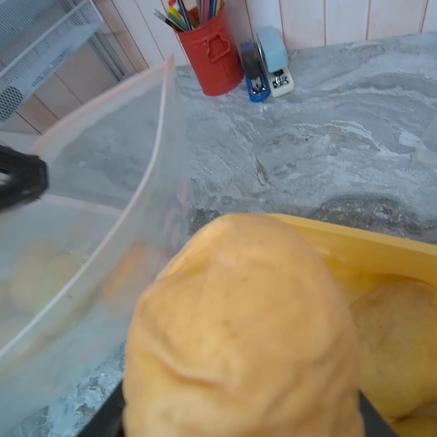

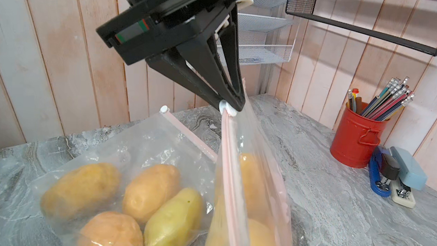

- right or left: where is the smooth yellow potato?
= left
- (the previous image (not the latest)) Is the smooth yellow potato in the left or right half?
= right
